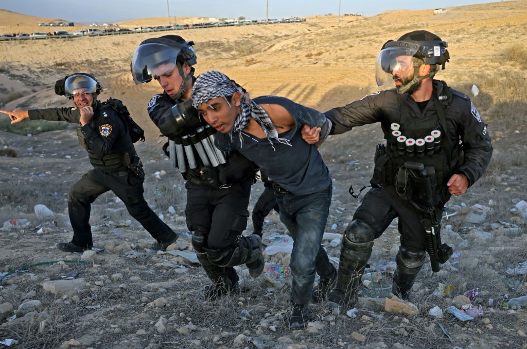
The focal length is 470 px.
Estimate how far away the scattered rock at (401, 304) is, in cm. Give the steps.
Endpoints: (384, 304), (418, 309)
True size ≈ 24.8 cm
Apparent size = √((418 - 384)² + (309 - 304)²) = 34 px
Distance from the camera = focal length × true size / apparent size = 470 × 24.8 / 34 = 342.8 cm
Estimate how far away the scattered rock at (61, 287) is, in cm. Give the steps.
Endpoints: (41, 286), (86, 283)
True size ≈ 35.5 cm
Apparent size = √((86 - 41)² + (286 - 283)²) = 45 px
Distance from the camera = focal length × true size / apparent size = 470 × 35.5 / 45 = 370.8 cm
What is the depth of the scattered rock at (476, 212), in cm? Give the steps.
Endpoints: (481, 204), (474, 224)
True size ≈ 26.5 cm
Apparent size = √((481 - 474)² + (224 - 204)²) = 21 px
Distance from the camera = focal length × true size / apparent size = 470 × 26.5 / 21 = 593.1 cm
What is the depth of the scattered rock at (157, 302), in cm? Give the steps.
Endpoints: (148, 305), (165, 299)
True size ≈ 13.8 cm
Apparent size = √((165 - 148)² + (305 - 299)²) = 18 px
Distance from the camera = focal length × true size / apparent size = 470 × 13.8 / 18 = 360.3 cm
